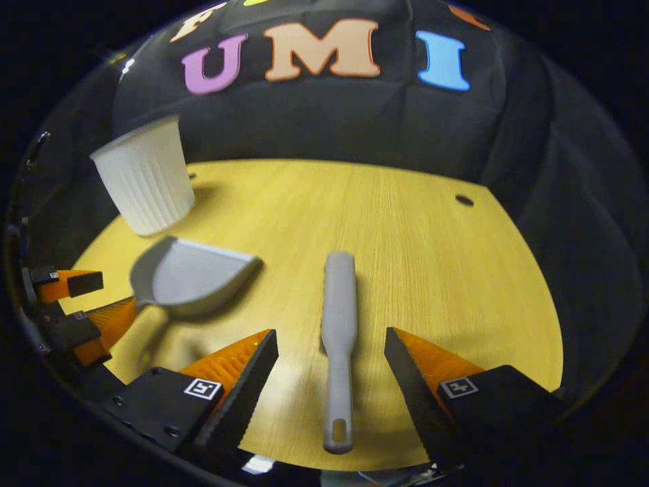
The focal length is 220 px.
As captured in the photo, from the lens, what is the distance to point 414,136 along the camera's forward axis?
1.476 feet

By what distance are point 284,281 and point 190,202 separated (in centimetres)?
26.8

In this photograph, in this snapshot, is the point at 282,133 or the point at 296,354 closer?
the point at 296,354

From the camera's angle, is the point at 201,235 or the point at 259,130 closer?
the point at 201,235

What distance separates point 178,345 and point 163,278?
0.110 metres

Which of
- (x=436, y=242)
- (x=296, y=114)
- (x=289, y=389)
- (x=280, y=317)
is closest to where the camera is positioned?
(x=289, y=389)

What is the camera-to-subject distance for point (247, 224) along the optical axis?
1.020 ft

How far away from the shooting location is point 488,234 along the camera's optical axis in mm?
306

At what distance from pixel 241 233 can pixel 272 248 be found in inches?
2.43

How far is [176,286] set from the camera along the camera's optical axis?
8.85 inches

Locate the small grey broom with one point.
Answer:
(339, 318)

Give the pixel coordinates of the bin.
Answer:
(143,180)

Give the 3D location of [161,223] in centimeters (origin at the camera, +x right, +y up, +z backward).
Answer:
(-27.7, 4.7, -30.6)

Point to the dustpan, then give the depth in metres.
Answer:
(190, 273), 0.241 metres

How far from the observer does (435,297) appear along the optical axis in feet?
0.701

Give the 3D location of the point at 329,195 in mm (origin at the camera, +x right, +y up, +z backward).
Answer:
(9, 93, -373)

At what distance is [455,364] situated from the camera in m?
0.080

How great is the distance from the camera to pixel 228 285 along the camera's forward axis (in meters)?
0.207

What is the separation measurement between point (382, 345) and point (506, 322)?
0.160m

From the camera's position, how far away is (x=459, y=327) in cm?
18.2
